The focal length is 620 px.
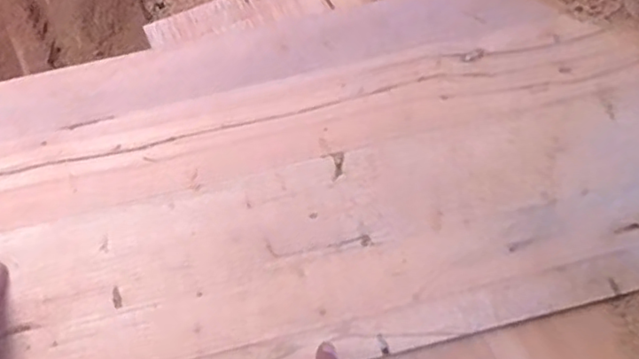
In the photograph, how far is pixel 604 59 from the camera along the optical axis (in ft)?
2.60

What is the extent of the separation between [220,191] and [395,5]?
338mm

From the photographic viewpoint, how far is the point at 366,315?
67.3 cm

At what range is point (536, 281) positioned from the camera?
2.293 feet

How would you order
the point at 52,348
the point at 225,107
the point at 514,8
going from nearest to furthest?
the point at 52,348
the point at 225,107
the point at 514,8

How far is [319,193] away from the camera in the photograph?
702 mm

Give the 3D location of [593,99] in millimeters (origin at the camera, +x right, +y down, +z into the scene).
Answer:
(319, -100, 774)

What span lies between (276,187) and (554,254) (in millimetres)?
300

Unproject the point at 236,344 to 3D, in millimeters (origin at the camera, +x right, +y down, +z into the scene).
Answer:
(-89, 164, 653)

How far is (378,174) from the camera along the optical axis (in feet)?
2.34

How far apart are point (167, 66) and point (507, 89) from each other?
1.349ft

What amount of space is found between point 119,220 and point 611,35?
63.8cm

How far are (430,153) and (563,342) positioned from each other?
9.17 inches

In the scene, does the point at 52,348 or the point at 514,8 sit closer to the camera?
the point at 52,348

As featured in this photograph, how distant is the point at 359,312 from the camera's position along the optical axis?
2.206 feet

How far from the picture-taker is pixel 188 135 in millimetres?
705

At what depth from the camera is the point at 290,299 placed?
0.67 meters

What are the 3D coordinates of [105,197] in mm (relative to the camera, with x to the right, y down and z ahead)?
(-243, 19, 677)

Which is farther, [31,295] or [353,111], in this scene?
[353,111]

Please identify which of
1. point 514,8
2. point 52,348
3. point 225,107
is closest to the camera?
point 52,348

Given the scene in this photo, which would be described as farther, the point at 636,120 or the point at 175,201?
the point at 636,120

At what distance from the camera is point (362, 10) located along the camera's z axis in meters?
0.80

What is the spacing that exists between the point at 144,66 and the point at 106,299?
27.8 centimetres
